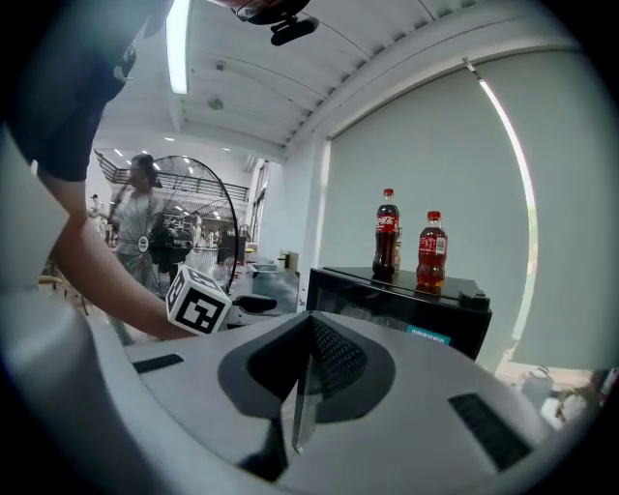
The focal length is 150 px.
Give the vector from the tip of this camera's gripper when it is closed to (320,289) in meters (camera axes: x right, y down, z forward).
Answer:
(0.029, 0.067, 0.255)

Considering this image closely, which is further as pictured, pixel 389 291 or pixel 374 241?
pixel 374 241

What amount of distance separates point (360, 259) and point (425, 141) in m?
1.066

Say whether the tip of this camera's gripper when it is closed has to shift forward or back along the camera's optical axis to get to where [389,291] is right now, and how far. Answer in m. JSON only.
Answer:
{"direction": "forward", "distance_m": 0.117}

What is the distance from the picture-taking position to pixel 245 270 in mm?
2098

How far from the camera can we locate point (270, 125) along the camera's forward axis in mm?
1927

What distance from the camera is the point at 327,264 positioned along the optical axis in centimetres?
159.3

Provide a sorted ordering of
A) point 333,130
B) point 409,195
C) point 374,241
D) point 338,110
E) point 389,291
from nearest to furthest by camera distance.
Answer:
point 389,291, point 409,195, point 374,241, point 338,110, point 333,130

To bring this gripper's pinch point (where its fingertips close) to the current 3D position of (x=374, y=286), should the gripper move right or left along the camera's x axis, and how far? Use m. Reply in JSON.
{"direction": "right", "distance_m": 0.122}

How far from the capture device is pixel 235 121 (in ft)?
5.875

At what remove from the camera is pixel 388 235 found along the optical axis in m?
0.364

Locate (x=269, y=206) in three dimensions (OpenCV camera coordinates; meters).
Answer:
(-0.954, -0.806, 3.150)

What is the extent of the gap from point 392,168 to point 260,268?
173.9cm

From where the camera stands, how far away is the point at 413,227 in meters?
0.869

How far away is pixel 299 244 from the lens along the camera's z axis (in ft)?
5.662

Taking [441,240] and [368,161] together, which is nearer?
[441,240]

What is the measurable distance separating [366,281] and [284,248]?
187.1cm

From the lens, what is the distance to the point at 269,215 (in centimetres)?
302.8

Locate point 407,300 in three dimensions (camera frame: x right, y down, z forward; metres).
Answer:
(0.148, 0.090, 0.194)

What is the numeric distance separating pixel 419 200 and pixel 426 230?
78.1 centimetres

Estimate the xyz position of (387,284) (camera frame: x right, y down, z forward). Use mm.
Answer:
(151, 85, 269)

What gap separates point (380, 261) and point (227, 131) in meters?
3.047

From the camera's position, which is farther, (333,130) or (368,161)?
(333,130)

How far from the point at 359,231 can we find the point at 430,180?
2.278 feet

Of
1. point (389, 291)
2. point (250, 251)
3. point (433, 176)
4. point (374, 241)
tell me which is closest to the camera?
point (389, 291)

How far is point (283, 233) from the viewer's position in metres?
2.176

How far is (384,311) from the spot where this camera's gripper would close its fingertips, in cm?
18.6
